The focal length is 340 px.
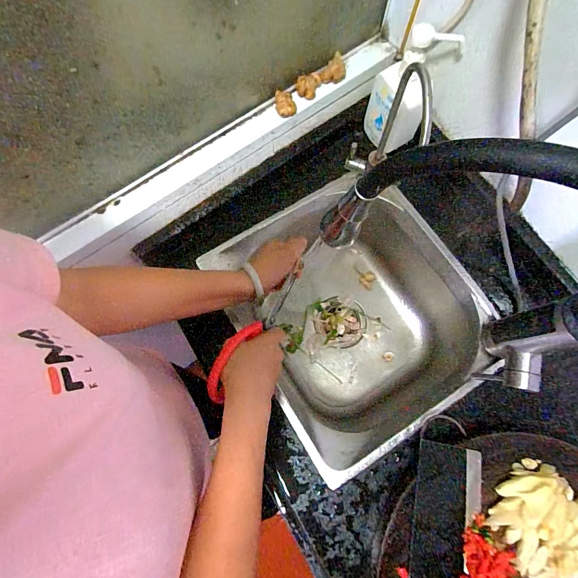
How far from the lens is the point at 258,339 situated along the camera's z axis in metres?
0.411

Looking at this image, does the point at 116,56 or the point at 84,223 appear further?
the point at 84,223

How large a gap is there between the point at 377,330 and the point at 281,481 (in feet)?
1.172

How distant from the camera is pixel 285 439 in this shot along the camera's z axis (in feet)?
1.604

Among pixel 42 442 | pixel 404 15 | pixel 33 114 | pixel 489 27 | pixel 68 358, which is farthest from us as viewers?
pixel 404 15

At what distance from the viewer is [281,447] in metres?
0.485

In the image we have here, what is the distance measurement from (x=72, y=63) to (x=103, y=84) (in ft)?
0.116

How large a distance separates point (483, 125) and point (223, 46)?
1.344 feet

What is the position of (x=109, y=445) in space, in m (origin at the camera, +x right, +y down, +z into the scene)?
(-0.117, 0.102, 0.221)

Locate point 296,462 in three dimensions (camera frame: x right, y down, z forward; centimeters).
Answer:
(1.0, 24.7, 47.9)

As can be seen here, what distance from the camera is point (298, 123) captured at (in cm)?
54.2

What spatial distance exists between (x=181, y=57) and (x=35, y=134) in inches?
7.02

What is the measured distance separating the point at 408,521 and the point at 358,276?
44.3 cm

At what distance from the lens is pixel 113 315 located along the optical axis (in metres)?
0.380

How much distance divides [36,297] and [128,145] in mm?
251

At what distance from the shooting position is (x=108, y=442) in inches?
8.72

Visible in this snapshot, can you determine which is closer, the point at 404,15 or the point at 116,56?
the point at 116,56

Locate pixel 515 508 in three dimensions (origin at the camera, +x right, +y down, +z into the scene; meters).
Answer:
(0.274, 0.265, 0.408)

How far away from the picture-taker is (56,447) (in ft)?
0.648

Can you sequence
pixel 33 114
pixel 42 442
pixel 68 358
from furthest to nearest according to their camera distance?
pixel 33 114
pixel 68 358
pixel 42 442

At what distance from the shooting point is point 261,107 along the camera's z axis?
1.702ft

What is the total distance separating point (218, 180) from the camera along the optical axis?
0.530 meters

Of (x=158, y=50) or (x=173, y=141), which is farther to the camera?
(x=173, y=141)
